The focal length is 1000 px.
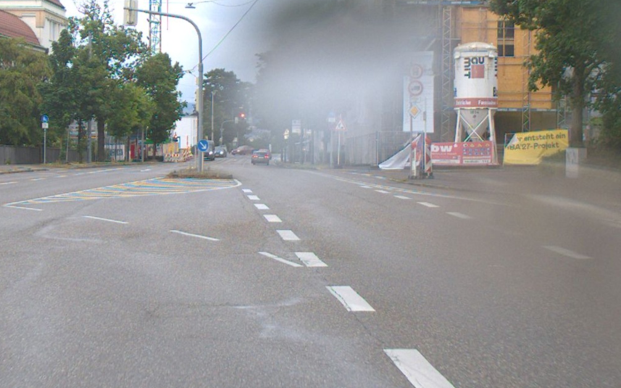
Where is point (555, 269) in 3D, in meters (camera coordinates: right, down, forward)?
(2.84, 0.83, 11.97)

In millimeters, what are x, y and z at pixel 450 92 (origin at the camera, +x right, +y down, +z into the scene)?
(8384, -5850, 60666)

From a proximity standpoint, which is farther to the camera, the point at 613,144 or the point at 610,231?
the point at 613,144

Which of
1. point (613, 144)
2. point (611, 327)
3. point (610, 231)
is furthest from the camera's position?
point (613, 144)

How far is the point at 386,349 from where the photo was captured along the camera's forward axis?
7.24 meters

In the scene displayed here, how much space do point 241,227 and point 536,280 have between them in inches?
250

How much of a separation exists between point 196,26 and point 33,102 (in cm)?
2909

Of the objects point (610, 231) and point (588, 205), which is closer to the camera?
point (610, 231)

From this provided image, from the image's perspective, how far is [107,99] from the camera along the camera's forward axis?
223ft

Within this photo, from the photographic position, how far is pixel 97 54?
73.6 metres

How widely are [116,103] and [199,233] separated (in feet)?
208

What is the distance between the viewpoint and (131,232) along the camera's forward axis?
14819 millimetres

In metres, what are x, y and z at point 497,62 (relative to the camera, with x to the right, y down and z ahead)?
(10.93, -7.38, 59.11)

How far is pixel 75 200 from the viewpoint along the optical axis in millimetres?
21357

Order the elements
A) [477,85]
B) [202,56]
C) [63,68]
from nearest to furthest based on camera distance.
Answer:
[202,56]
[477,85]
[63,68]

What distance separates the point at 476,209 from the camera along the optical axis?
20.9m

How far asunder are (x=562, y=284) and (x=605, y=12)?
65.1 ft

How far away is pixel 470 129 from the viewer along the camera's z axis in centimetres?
5604

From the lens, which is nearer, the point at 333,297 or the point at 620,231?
the point at 333,297

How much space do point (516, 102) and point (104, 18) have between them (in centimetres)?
3448

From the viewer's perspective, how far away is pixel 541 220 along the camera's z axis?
721 inches

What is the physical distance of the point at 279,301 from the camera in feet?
29.9

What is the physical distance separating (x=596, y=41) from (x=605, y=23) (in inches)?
34.1
